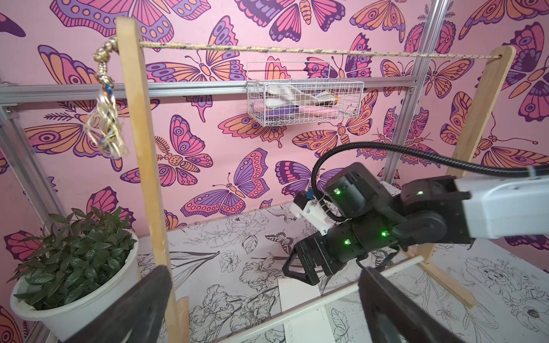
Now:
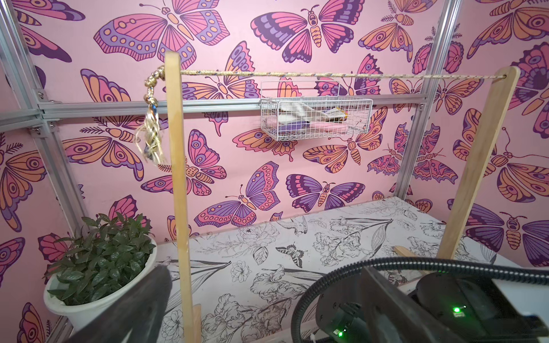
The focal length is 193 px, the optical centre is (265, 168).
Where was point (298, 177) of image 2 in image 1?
[287, 163]
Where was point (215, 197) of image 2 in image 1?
[201, 186]
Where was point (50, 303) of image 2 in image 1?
[17, 309]
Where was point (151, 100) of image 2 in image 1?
[104, 79]
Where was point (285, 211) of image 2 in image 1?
[274, 198]
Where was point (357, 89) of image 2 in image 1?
[348, 71]
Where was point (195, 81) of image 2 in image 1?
[174, 61]
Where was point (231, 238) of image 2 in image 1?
[219, 228]
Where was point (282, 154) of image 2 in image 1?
[270, 140]
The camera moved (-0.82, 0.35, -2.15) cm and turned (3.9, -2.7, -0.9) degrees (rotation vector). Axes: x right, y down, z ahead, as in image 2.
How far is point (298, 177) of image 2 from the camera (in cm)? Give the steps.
Match in image 1: (287, 163)
Lens distortion: small
Corrected for the turn = (287, 163) rotated by (-3.9, 2.7, 0.9) degrees = (296, 177)
Shift in x = 296 - 298 = -2 px, too small to triangulate
Depth by eye ≈ 71.3 cm
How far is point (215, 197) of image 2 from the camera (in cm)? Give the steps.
Match in image 1: (201, 186)
Lens distortion: small
Corrected for the turn = (201, 186) rotated by (-3.9, 2.7, 0.9) degrees = (210, 198)
Shift in x = 210 - 215 = -5 px, too small to triangulate
Depth by eye ≈ 63.5 cm
